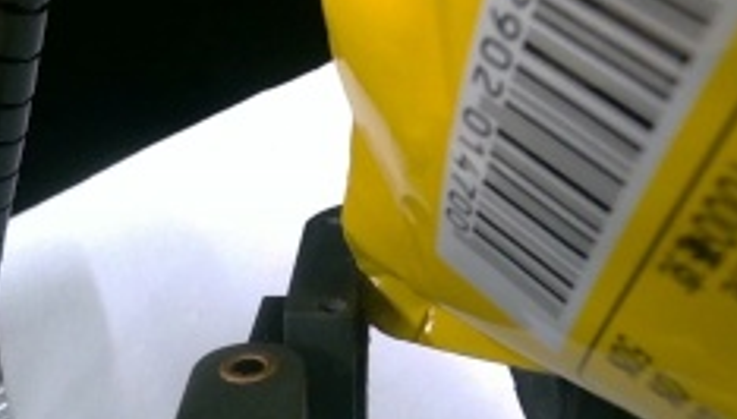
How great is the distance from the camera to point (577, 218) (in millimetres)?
66

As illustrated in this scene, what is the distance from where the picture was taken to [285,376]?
0.242 ft

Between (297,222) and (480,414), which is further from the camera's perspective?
(297,222)

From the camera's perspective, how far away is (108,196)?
0.392 metres

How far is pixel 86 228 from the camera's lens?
377 mm

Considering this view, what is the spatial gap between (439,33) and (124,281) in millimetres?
299

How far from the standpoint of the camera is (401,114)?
8.0 centimetres

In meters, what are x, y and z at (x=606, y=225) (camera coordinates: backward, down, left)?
(-0.064, 0.002, -0.022)

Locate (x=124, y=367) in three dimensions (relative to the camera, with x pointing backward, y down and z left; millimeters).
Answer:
(-296, 68, 106)

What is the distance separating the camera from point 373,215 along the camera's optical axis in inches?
3.87

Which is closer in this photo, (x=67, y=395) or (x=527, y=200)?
(x=527, y=200)

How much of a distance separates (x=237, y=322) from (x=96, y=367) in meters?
0.067

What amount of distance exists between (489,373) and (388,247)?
0.552 feet

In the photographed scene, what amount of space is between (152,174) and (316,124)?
0.325 feet

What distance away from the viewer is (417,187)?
82mm

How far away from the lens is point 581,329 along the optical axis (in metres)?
0.072

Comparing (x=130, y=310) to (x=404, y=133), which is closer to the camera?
(x=404, y=133)

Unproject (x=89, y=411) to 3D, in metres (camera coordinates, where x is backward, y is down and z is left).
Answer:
(-0.282, 0.084, 0.116)

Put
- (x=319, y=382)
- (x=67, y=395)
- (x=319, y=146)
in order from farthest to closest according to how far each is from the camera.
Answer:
(x=319, y=146)
(x=67, y=395)
(x=319, y=382)

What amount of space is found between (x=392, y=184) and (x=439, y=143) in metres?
0.014

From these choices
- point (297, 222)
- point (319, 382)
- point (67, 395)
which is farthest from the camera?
point (297, 222)

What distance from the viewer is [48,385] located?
11.79 inches

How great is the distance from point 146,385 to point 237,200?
0.365ft
